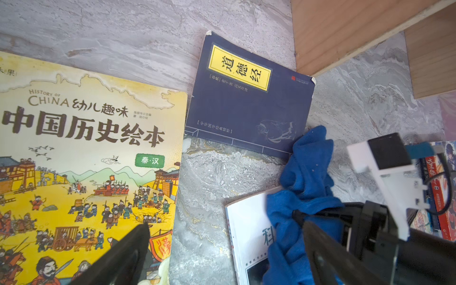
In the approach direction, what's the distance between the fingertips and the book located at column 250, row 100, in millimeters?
About 169 mm.

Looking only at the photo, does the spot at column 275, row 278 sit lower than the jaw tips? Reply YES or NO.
YES.

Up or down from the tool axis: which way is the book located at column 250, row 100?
Up.

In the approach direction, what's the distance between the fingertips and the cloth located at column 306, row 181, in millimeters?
About 106 mm.

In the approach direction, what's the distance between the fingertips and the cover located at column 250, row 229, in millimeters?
About 84 mm.

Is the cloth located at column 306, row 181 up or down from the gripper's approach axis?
Down.

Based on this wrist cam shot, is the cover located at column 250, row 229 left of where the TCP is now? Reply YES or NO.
NO.

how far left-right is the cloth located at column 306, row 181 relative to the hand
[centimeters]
10.8 cm to the right.

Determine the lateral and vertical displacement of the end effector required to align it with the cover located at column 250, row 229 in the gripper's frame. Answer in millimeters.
34 mm to the right, 116 mm down.

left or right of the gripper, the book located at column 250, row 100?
Right.

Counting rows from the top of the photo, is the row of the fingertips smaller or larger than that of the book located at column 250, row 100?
Larger.

